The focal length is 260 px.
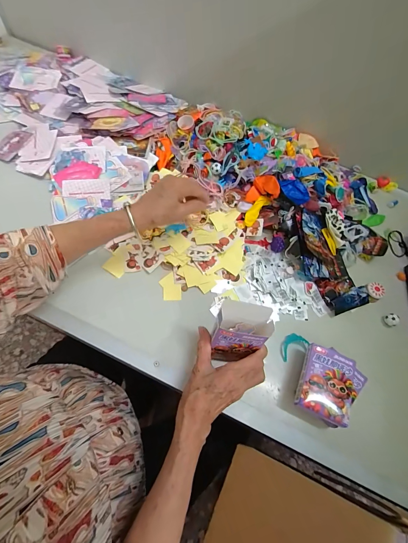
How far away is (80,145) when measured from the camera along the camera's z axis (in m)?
0.53

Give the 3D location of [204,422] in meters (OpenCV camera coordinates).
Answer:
(0.001, 0.189, 0.322)

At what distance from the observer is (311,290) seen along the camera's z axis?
1.531 ft

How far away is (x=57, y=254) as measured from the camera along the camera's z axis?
1.088 feet

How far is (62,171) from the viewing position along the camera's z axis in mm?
506

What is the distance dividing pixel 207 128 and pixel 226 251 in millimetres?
288

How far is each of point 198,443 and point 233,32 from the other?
69.6 centimetres

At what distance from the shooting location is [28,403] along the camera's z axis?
0.863 feet

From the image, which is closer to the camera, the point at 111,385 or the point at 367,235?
the point at 111,385

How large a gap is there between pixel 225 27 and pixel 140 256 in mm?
459

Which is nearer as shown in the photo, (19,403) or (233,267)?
(19,403)

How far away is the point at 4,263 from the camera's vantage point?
0.31 meters

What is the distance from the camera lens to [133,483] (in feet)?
1.17

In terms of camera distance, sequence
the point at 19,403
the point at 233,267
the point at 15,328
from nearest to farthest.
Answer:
the point at 19,403, the point at 233,267, the point at 15,328

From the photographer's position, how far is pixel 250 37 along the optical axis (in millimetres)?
509

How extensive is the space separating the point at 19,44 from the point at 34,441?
101.0cm

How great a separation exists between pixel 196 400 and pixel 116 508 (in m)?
0.17

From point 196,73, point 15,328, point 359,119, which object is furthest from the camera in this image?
point 15,328

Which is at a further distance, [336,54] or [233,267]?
[336,54]

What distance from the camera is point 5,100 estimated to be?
0.61 metres

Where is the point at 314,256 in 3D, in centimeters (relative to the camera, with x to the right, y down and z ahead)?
(19.6, -2.7, 46.0)

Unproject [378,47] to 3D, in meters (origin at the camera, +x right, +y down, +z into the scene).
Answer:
(0.360, -0.464, 0.534)

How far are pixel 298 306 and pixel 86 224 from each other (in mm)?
360
